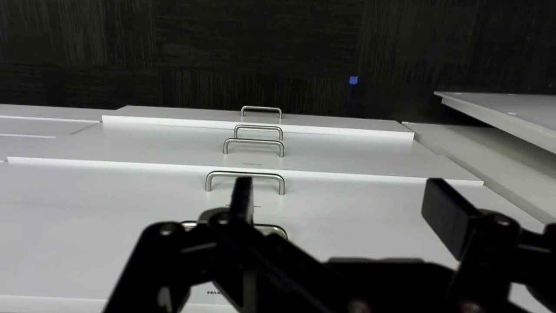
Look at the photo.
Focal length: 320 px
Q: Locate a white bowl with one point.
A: White bowl not visible
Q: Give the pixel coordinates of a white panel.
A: (499, 113)
